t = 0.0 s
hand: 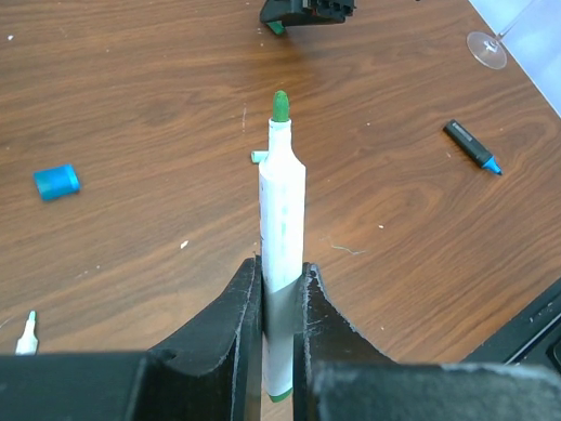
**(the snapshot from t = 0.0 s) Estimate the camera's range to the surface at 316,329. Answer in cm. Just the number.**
8.5

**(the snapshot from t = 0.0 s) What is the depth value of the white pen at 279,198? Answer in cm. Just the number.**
11.0

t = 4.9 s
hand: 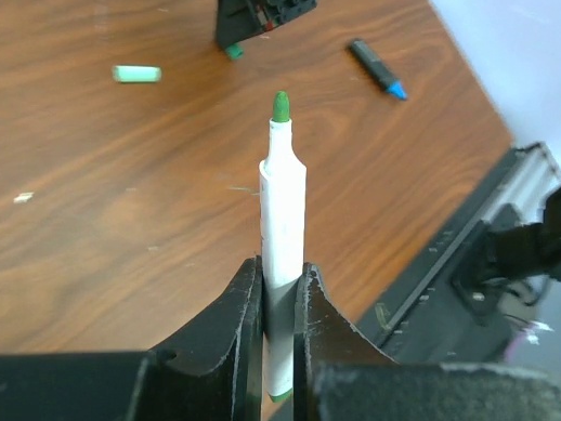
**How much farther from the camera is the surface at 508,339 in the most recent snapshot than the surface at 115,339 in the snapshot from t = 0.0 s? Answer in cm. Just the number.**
14.5

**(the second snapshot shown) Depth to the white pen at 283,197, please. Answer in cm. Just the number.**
11.0

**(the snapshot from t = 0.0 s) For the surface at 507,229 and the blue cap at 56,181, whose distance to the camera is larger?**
surface at 507,229

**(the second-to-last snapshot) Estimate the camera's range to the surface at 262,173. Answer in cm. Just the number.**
10.9

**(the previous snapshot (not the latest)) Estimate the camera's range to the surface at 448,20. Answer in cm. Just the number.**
67.9

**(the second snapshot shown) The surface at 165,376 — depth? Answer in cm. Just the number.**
5.0

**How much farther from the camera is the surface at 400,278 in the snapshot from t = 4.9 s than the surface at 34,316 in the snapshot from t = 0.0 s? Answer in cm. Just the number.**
10.3

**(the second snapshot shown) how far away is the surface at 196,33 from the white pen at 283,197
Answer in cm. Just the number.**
33.5

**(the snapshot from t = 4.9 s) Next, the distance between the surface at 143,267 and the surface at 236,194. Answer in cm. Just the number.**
9.9

